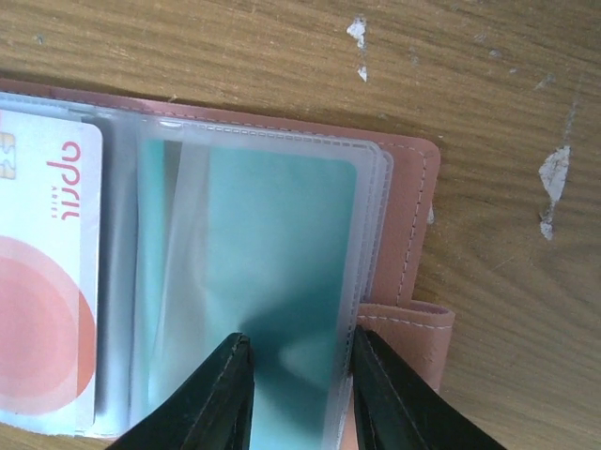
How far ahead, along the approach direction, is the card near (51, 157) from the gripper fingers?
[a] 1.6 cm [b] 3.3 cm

a

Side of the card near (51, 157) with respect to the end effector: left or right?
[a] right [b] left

b

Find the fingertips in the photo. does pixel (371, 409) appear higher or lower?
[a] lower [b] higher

a

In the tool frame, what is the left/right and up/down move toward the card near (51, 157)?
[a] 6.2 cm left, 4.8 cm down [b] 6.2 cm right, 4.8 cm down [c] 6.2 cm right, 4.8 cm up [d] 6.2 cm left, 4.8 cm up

d

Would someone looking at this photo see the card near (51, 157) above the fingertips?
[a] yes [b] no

a

